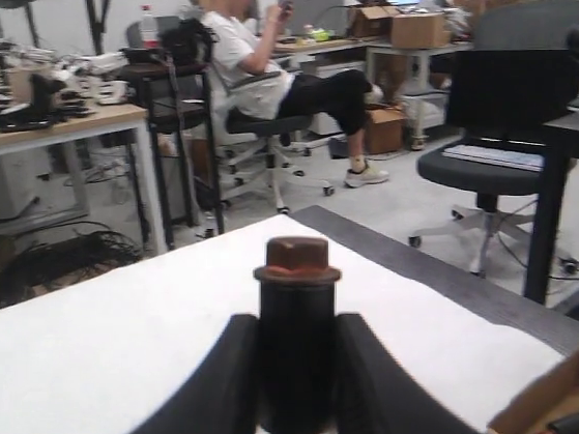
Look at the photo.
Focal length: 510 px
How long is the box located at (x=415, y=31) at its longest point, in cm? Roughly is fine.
Roughly 34 cm.
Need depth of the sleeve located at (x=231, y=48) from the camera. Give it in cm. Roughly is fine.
Roughly 230 cm.
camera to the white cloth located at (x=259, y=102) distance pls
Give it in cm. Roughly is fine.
Roughly 250 cm.
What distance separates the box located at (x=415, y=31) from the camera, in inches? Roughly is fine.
Roughly 129 in.
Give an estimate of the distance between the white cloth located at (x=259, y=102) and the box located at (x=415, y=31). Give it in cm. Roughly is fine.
Roughly 138 cm.
